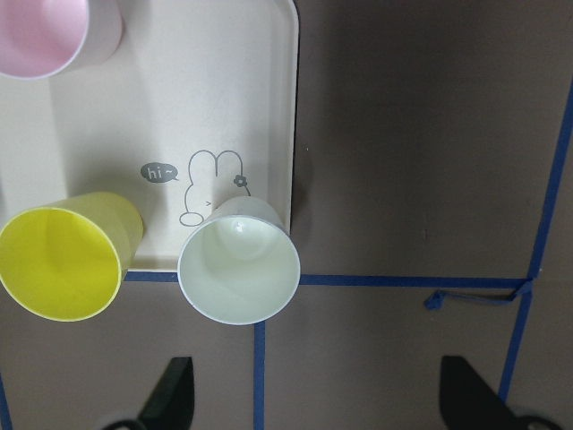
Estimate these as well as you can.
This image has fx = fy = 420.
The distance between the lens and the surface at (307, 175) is 329 millimetres.
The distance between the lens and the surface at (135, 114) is 309 millimetres.
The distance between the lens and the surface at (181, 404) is 130 millimetres.
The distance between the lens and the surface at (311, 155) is 325 millimetres.
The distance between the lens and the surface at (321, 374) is 389 millimetres.
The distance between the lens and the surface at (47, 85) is 299 millimetres.
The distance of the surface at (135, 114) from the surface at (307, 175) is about 137 millimetres.
